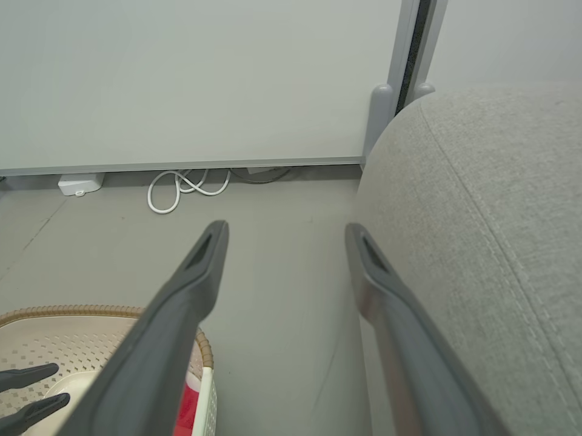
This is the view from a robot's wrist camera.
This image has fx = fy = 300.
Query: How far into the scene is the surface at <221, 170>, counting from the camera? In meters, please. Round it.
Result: About 0.78 m
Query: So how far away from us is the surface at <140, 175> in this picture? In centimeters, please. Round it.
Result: About 78 cm
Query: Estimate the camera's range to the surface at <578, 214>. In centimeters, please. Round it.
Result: About 15 cm
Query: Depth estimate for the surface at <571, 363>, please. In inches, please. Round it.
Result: About 4 in
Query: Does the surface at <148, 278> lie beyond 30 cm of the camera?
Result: Yes
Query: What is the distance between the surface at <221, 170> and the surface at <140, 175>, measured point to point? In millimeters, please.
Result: About 216 mm
